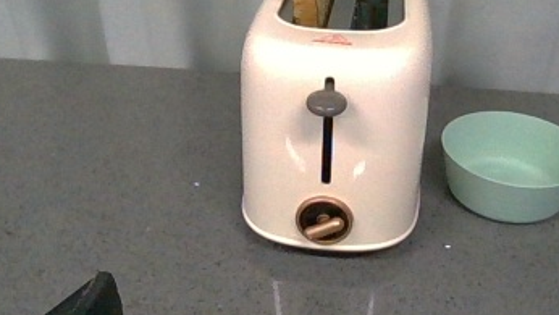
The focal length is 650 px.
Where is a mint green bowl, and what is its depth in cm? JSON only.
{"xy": [514, 167], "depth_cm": 58.5}
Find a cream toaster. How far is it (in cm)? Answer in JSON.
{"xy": [335, 97], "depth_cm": 38.4}
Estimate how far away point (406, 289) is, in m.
0.45
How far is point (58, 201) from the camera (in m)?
0.54
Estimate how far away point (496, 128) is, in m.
0.59
